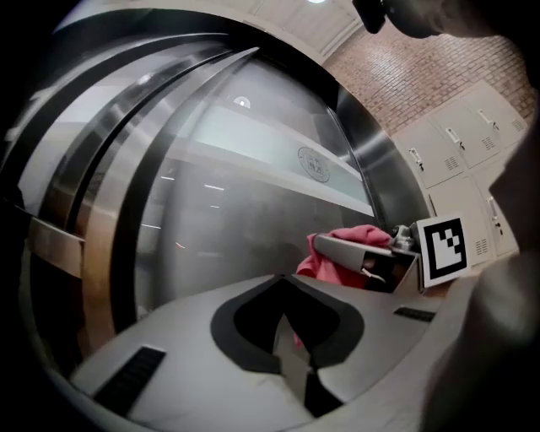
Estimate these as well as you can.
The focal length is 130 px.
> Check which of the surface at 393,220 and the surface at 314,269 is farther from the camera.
surface at 393,220
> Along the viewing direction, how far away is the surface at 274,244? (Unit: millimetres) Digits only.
210
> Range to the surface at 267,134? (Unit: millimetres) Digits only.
292
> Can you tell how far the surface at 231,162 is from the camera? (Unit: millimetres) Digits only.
215
